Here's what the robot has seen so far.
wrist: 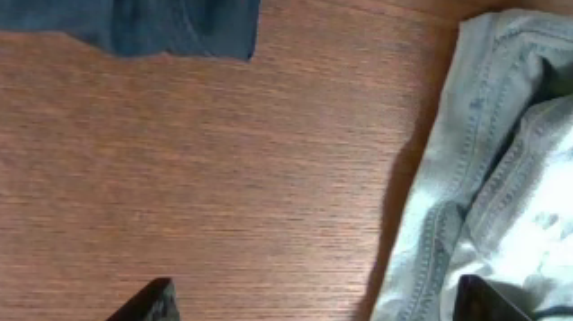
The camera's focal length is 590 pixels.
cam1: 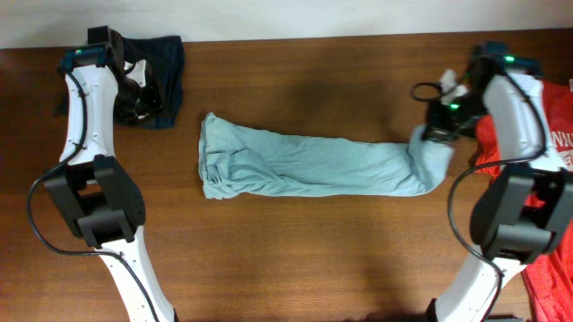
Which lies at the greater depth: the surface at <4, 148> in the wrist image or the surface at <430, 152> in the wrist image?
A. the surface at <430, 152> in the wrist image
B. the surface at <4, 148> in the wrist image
A.
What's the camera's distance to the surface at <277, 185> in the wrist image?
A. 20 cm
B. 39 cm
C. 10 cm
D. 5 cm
A.
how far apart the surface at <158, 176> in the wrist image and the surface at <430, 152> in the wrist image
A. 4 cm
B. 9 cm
B.
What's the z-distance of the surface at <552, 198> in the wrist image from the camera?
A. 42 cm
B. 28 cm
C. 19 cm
C.
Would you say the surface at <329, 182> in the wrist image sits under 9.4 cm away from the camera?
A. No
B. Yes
A.
